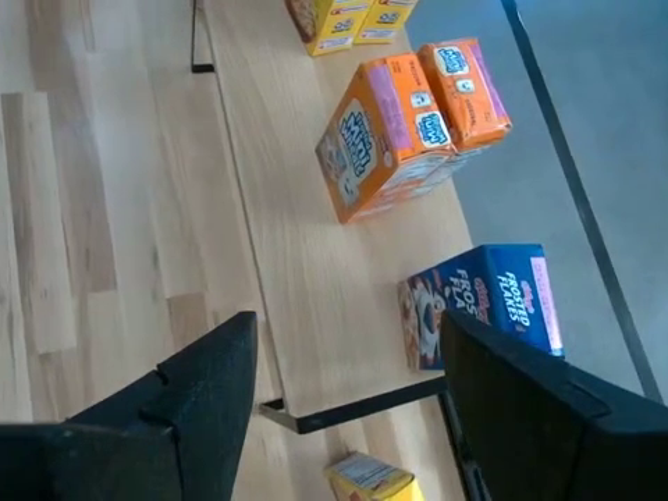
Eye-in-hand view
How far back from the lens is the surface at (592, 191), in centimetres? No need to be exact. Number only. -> 190
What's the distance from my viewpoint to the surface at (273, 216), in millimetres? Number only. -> 364
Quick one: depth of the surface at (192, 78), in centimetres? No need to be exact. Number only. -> 53
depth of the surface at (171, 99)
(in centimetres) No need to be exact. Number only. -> 52
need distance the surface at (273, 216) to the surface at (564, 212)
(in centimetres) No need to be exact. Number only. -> 175
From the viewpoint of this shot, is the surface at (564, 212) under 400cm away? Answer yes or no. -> yes
